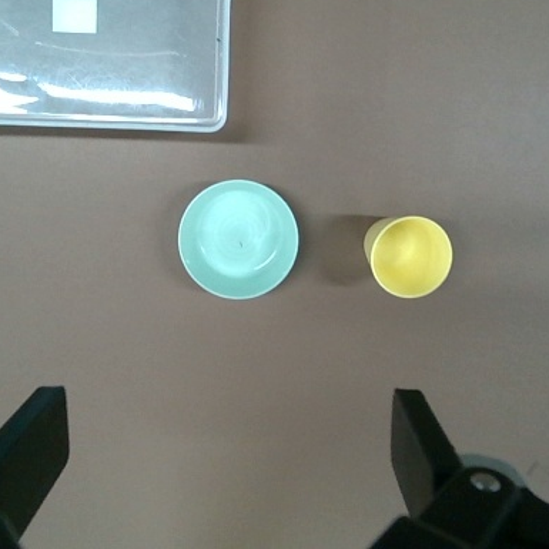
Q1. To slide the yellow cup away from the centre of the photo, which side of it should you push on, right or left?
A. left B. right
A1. A

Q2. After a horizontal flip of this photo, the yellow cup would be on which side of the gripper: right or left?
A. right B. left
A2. B

